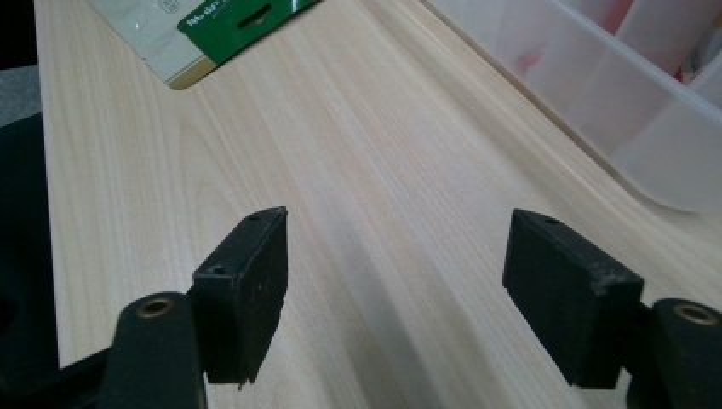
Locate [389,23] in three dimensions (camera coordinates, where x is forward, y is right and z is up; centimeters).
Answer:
(21.2, 1.7, 10.5)

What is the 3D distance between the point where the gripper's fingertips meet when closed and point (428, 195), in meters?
0.049

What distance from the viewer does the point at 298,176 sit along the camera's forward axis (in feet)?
0.546

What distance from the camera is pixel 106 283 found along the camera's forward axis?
0.495 ft

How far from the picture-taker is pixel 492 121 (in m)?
0.170

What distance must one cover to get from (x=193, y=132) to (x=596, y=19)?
0.599 ft

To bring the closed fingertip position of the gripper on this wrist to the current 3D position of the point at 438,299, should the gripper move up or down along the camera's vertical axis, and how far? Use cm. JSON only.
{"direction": "down", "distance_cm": 2.6}

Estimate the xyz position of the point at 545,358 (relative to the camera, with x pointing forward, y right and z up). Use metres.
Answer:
(0.121, 0.061, -0.050)

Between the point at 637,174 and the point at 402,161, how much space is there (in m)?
0.089

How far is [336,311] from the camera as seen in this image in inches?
5.34

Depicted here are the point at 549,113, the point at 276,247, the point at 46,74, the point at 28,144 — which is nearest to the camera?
the point at 276,247

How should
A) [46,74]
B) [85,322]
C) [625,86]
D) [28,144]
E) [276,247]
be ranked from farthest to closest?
1. [28,144]
2. [46,74]
3. [85,322]
4. [625,86]
5. [276,247]

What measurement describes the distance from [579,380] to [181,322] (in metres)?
0.073

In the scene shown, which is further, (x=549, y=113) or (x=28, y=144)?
(x=28, y=144)

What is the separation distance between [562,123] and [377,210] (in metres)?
0.094

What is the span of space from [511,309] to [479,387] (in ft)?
0.095

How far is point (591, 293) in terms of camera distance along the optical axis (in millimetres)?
66

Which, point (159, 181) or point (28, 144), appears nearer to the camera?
point (159, 181)

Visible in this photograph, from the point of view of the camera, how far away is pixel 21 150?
0.242 metres

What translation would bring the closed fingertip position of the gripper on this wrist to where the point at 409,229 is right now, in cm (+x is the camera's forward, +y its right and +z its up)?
(3.6, 1.1, -0.1)

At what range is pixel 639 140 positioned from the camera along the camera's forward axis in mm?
125

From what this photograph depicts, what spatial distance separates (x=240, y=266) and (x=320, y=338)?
73 millimetres

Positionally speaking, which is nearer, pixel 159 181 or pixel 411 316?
pixel 411 316

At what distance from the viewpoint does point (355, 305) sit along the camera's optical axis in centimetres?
13.6

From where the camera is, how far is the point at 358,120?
17.9 centimetres

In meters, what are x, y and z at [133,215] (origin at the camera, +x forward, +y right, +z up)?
(0.166, -0.102, -0.004)

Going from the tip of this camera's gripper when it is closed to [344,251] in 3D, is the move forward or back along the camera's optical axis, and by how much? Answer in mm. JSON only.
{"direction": "forward", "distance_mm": 34}
